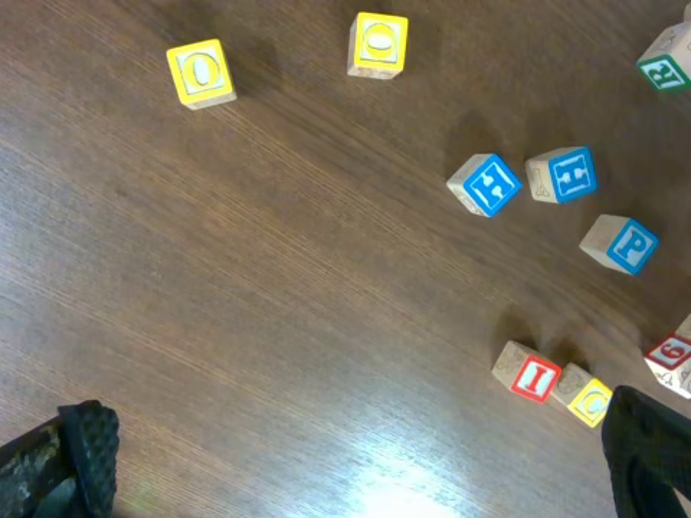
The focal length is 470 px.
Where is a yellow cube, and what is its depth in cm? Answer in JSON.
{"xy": [199, 71], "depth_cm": 26.3}
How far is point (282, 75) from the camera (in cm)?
29.8
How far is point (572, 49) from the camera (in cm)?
32.0
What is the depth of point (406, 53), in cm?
30.6
